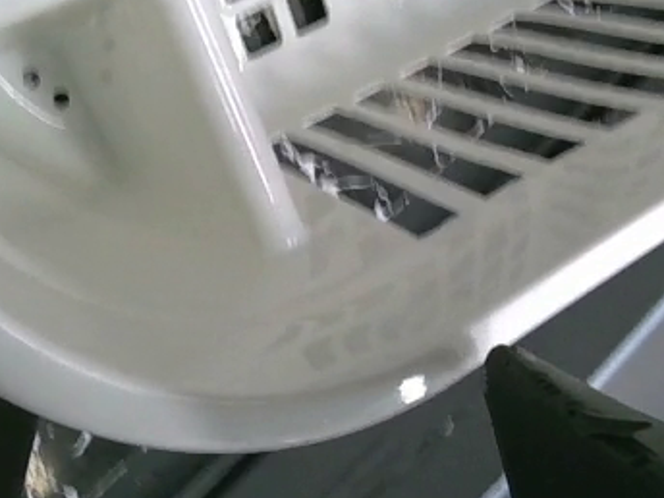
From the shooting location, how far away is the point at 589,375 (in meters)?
0.425

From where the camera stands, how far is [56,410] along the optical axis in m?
0.114

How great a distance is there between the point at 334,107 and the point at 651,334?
26.3cm

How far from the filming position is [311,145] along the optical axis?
27.0cm

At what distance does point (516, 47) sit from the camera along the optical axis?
1.018ft

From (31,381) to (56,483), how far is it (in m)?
0.197

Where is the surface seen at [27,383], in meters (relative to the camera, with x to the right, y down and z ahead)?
(-0.046, 0.020, 0.110)

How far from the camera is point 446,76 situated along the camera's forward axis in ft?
1.035

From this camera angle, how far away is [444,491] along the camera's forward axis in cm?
38.5

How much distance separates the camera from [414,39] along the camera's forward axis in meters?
0.304

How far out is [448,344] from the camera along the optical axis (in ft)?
0.488

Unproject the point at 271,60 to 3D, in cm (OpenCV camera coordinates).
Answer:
(-2.3, -6.9, 27.5)

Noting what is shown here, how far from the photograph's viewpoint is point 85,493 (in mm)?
290

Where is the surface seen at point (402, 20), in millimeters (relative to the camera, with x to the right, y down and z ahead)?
(27, -90, 301)
